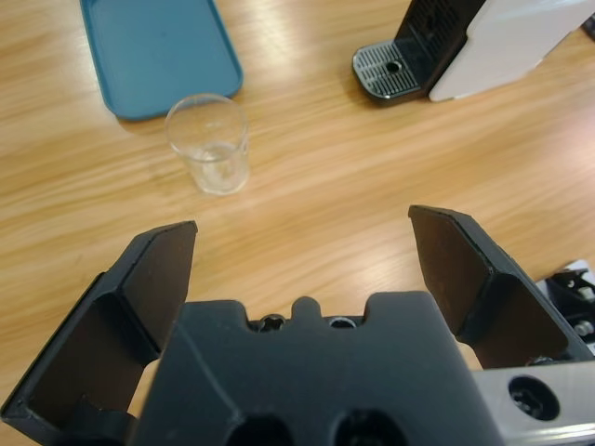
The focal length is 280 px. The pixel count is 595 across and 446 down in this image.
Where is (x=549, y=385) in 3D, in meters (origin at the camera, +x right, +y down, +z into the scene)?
(0.044, 0.026, 0.048)

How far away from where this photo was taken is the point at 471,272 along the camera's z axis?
0.272ft

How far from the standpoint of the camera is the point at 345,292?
0.314m

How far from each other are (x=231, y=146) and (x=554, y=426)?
35.5cm

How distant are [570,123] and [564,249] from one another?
0.687 feet

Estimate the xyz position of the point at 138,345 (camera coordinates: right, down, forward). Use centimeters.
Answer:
(-5.1, 3.2, 8.6)

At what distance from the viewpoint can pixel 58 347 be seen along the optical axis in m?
0.061

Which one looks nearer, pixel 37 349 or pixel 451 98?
pixel 37 349

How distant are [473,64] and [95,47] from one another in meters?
0.474

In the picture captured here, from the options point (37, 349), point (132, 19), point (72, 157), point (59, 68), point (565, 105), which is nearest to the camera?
point (37, 349)

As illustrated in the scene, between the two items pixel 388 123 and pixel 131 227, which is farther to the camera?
pixel 388 123

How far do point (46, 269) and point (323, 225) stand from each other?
0.301 meters

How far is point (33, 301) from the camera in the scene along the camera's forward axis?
27.8 cm

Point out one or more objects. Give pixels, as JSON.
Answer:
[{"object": "glass", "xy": [209, 143]}]

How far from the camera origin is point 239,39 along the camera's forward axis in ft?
1.234

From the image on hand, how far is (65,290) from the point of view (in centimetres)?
28.4

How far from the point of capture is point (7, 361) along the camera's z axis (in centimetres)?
26.3

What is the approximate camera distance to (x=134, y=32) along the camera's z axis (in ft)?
1.175
